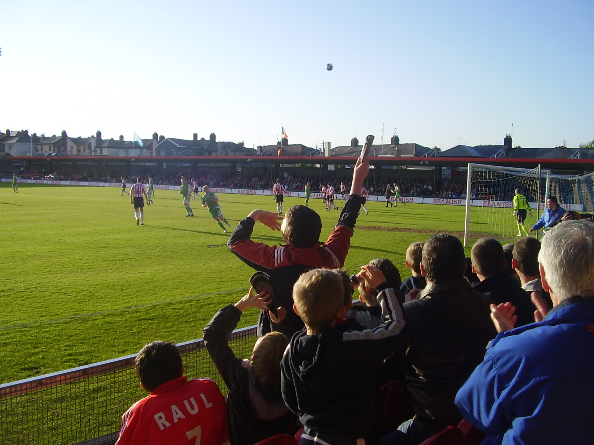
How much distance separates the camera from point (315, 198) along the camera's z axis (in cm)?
4456

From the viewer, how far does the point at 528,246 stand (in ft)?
13.8

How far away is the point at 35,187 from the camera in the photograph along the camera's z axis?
1998 inches

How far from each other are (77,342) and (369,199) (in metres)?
38.7

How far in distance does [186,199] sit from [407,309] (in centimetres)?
2228

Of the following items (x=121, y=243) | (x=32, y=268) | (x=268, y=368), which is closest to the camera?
(x=268, y=368)

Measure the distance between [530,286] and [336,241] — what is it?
173 cm

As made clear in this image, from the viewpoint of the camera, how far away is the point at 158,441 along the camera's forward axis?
2.64m

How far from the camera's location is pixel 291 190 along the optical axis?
5044cm

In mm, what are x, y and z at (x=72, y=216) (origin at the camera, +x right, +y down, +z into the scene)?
(-10487, -291, 22297)

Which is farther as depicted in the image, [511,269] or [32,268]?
[32,268]

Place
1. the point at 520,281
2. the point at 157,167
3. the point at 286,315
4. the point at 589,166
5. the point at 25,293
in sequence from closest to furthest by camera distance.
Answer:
the point at 286,315
the point at 520,281
the point at 25,293
the point at 589,166
the point at 157,167

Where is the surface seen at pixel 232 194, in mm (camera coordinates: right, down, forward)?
(-6638, -2879, 49125)

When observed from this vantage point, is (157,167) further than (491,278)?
Yes

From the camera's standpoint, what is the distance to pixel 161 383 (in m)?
2.82

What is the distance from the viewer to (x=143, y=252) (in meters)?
13.2

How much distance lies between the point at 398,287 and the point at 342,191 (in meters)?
33.3

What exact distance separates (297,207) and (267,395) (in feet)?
4.69

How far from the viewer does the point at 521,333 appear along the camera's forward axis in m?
1.76

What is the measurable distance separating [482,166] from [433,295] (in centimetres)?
1514

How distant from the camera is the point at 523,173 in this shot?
759 inches

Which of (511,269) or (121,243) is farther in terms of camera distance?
(121,243)

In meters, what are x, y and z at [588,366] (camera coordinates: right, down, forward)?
(1.03, 0.51, 1.68)
